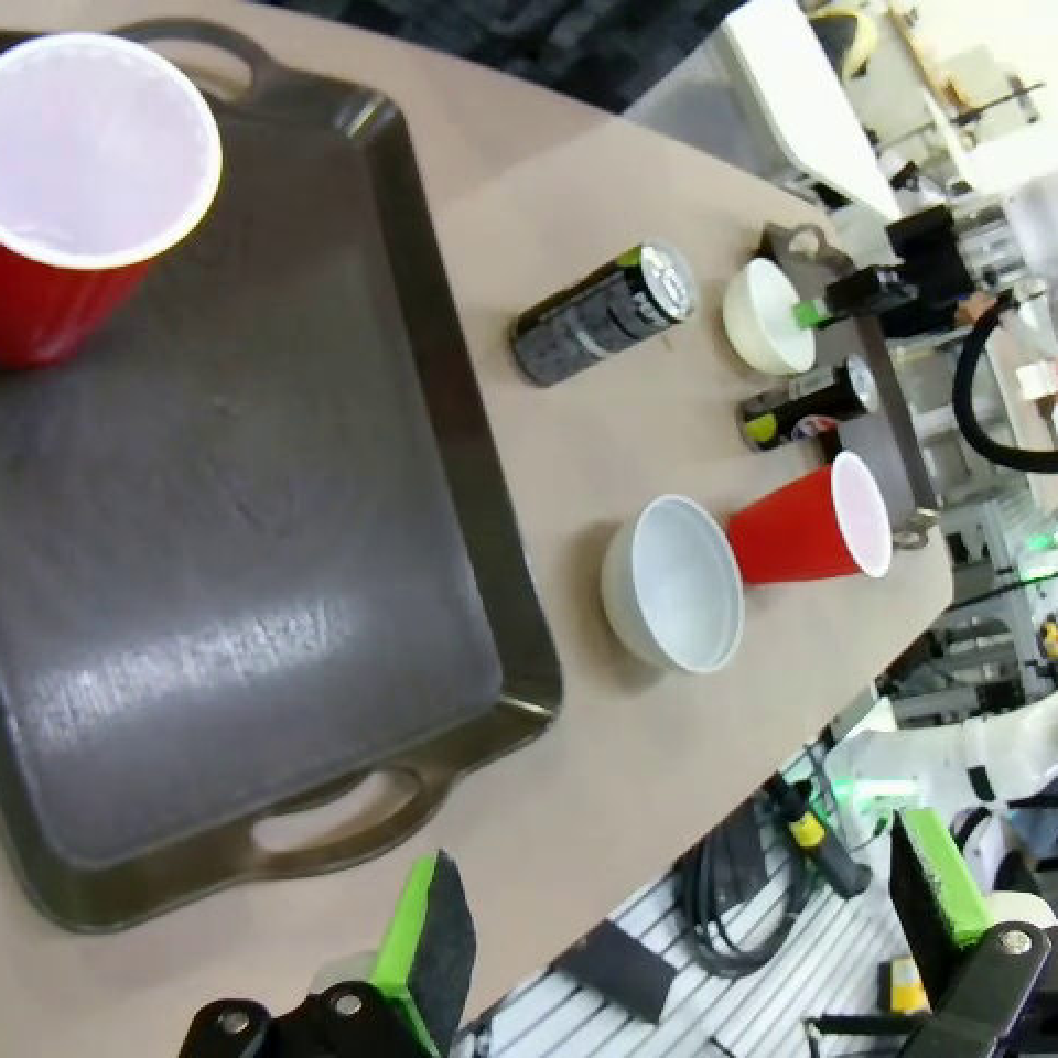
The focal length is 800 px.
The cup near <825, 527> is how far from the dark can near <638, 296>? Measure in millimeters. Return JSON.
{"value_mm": 220}
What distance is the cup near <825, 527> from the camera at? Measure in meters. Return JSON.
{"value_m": 0.543}
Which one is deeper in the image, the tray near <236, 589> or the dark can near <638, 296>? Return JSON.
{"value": "dark can"}
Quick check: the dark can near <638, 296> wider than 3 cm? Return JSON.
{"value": true}
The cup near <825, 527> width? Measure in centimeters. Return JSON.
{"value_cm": 7.5}
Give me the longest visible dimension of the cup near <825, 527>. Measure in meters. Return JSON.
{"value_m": 0.123}
